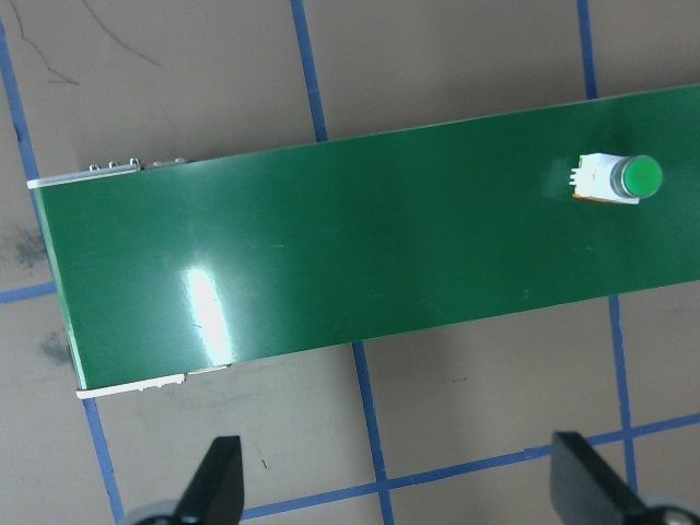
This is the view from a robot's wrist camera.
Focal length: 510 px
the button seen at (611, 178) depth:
353 millimeters
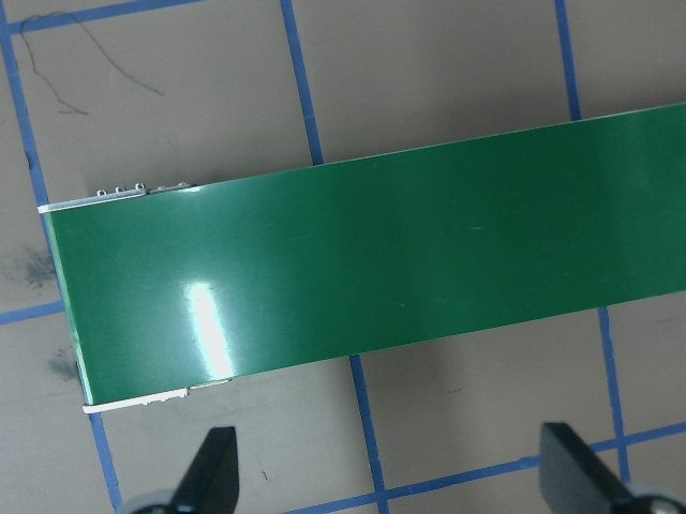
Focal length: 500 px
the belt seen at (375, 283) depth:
387 millimeters
